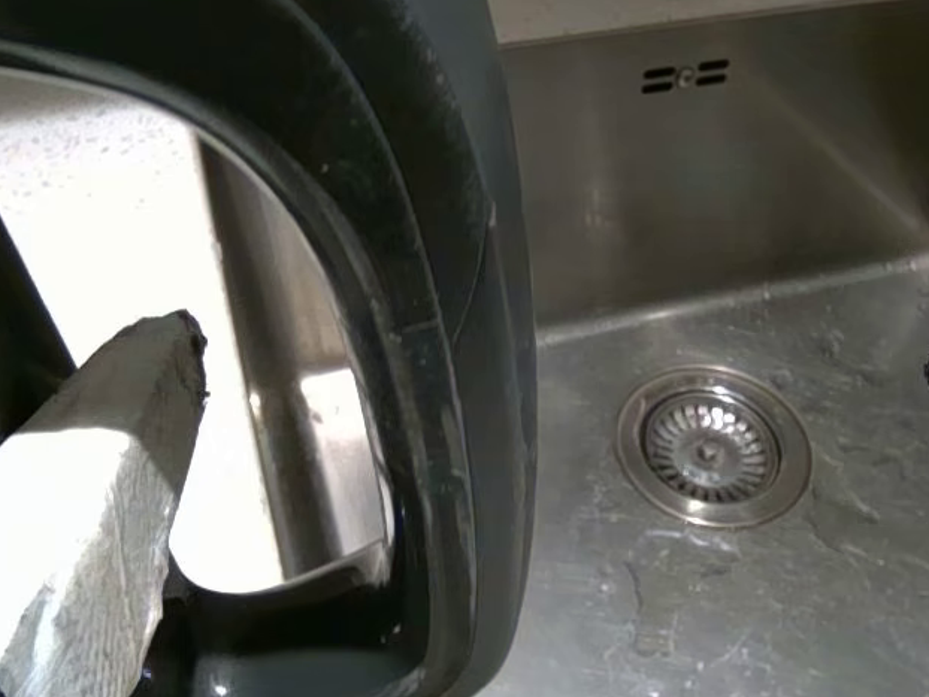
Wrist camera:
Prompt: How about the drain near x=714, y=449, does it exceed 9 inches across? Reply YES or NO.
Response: NO

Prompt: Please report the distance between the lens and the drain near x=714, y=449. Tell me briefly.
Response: About 23.3 inches from the camera.

